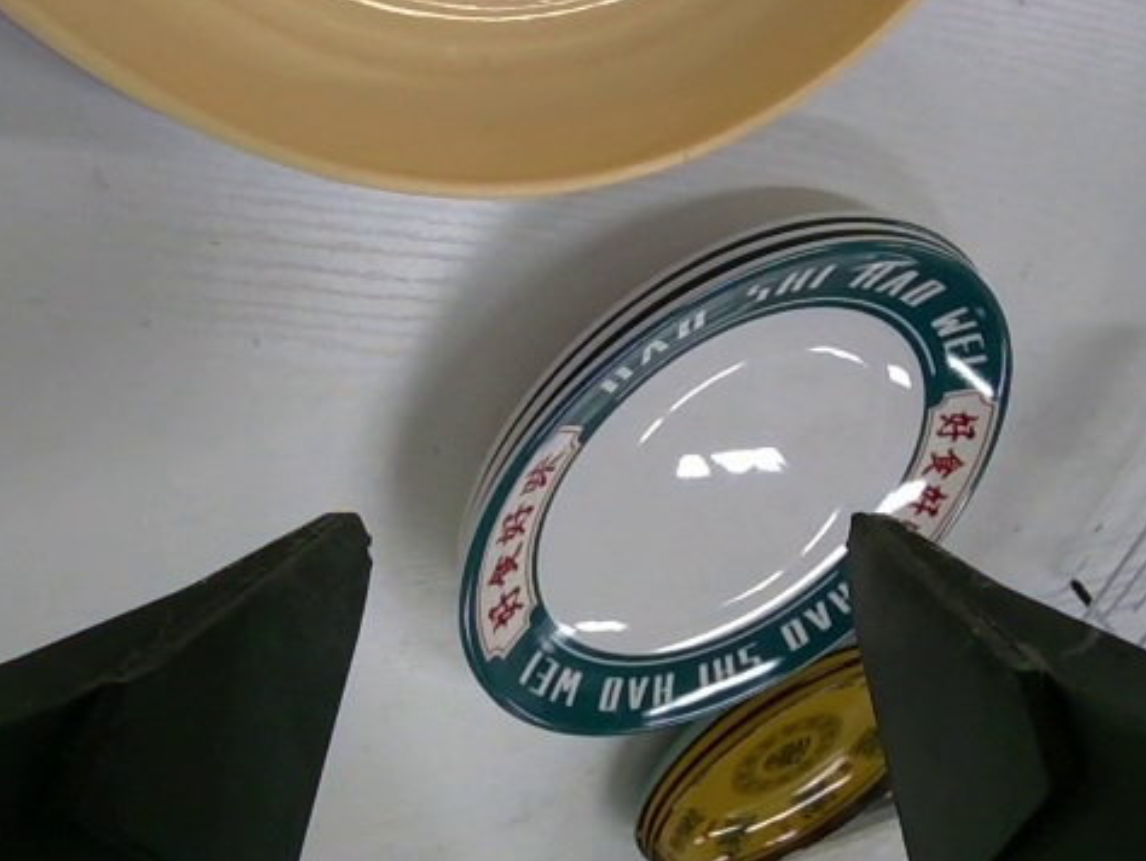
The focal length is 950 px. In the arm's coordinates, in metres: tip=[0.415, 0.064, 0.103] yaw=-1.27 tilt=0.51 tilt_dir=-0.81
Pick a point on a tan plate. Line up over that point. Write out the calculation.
Tan plate: pixel (450, 15)
Spot straight below the gripper: (438, 289)
Gap right in the picture ≈ 0.006 m
Gap up in the picture ≈ 0.060 m
Picture right, in the arm's axes = (cos(yaw), sin(yaw)) = (cos(-1.27), sin(-1.27)) = (0.296, -0.955)
Picture up, in the arm's axes = (-sin(yaw), cos(yaw)) = (0.955, 0.296)
Move = gap right × picture right + gap up × picture up = 0.006 × (0.296, -0.955) + 0.060 × (0.955, 0.296) = (0.059, 0.012) m
New position = tip + move = (0.415, 0.064) + (0.059, 0.012) = (0.474, 0.076) m
Length of the move = √(0.059² + 0.012²) = 0.060 m
Lined up before moving (within 0.02 m)? 0.060 ≥ 0.02, so no
